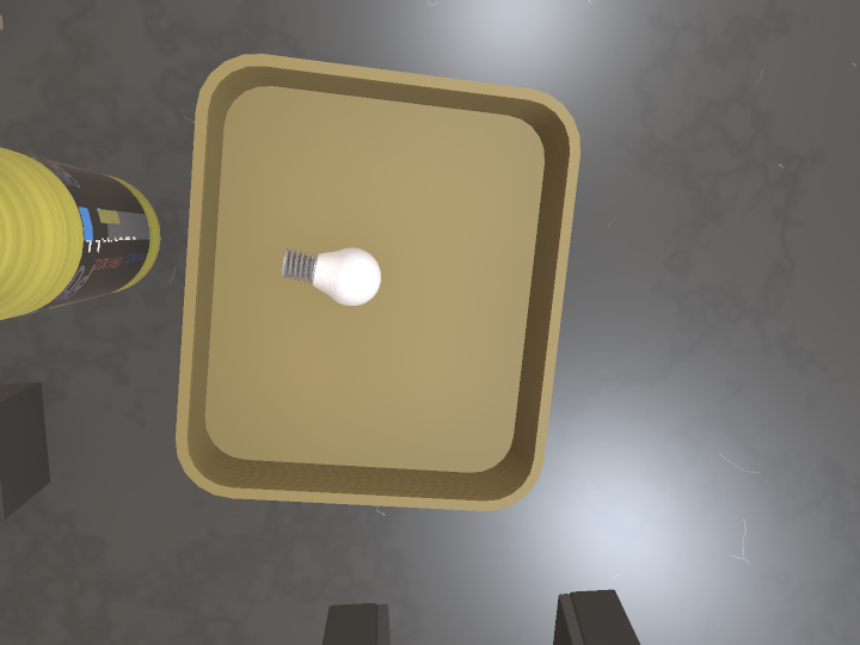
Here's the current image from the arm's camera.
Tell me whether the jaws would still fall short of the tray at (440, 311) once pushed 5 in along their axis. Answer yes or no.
Yes
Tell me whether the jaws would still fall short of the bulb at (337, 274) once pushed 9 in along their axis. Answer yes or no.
No
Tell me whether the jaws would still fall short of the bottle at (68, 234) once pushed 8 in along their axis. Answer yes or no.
No
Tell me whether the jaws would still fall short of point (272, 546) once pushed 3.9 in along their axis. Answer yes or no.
Yes
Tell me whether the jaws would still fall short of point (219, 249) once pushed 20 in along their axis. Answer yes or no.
No
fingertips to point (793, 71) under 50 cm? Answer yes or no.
Yes
